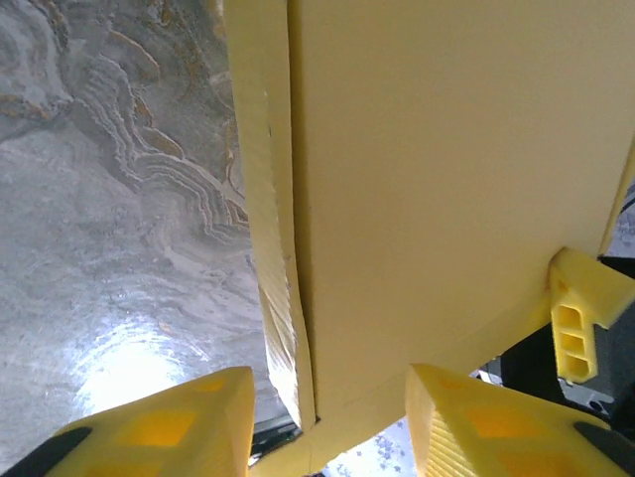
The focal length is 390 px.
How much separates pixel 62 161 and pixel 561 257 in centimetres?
21.1

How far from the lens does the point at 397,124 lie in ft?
0.35

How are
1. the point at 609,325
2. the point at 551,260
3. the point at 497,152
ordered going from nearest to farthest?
the point at 497,152, the point at 609,325, the point at 551,260

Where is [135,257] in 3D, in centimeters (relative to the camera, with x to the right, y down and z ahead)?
(-7.4, 0.7, 15.3)

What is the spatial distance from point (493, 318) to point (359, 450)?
78.4 cm

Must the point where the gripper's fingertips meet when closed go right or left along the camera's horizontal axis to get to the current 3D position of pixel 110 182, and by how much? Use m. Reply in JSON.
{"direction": "left", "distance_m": 0.068}

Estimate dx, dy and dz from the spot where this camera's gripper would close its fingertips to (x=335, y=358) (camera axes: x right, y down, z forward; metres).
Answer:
(0.003, 0.004, 0.033)

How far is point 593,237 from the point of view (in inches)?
8.23

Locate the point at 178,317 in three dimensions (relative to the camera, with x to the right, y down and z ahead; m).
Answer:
(-0.075, 0.041, 0.202)

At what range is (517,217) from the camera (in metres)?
0.16

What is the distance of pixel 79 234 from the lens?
0.13 m

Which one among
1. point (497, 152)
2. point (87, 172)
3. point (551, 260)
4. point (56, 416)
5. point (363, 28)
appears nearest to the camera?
point (363, 28)

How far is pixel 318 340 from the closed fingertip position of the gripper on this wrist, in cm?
2.7

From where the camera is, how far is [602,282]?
182mm

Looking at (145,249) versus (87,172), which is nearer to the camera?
(87,172)

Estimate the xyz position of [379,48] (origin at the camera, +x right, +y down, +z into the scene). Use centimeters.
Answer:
(1.4, -4.6, 9.3)

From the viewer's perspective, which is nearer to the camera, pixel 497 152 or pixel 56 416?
pixel 497 152

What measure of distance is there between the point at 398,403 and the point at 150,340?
0.431 ft

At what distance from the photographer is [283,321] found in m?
0.12

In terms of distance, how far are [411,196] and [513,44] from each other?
0.186ft

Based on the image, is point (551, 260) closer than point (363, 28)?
No

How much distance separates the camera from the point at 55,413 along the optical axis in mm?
210

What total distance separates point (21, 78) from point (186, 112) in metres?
0.04

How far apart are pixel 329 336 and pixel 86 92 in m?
0.10

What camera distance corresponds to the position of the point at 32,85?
92 millimetres

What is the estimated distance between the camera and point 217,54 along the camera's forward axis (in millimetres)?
109

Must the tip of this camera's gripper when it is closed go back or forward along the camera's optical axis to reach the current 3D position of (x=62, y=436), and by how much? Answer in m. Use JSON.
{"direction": "back", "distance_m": 0.031}
